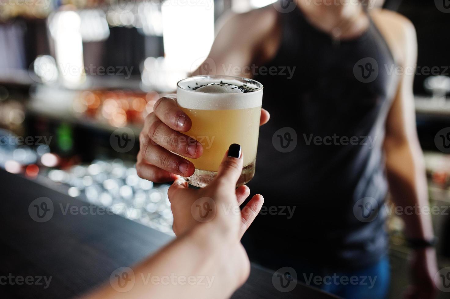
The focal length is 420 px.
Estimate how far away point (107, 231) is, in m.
0.556
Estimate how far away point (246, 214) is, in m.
0.413
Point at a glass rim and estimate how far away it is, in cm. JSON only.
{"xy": [225, 77], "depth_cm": 50.1}
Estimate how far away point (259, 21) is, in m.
0.729
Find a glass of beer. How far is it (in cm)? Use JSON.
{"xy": [221, 121], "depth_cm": 42.6}
